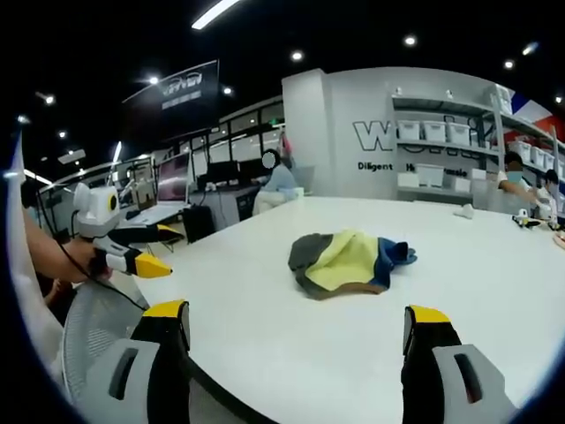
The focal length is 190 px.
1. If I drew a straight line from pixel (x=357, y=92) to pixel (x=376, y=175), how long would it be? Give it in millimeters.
About 1361 millimeters.
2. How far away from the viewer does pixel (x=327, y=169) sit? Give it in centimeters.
It's 267.3 centimeters away.
